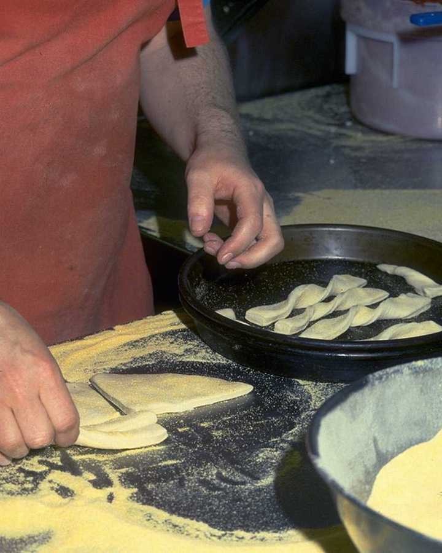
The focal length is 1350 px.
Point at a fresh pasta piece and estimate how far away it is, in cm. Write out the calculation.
Position in the image: (368, 316)
Endpoints: (299, 335), (430, 298)
Apparent size = sqrt((430 - 299)**2 + (335 - 298)**2) = 136 px
True size ~ 15.4 cm
Distance = focal length * true size / apparent size = 1350 * 15.4 / 136 = 152.9 cm
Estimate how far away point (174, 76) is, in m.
1.803
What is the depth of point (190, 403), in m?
1.380
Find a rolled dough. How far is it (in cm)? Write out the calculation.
Position in the image: (165, 391)
Endpoints: (93, 385), (252, 389)
Apparent size = sqrt((252 - 93)**2 + (389 - 385)**2) = 159 px
True size ~ 16.5 cm
Distance = focal length * true size / apparent size = 1350 * 16.5 / 159 = 140.1 cm
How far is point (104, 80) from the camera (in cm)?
162.3
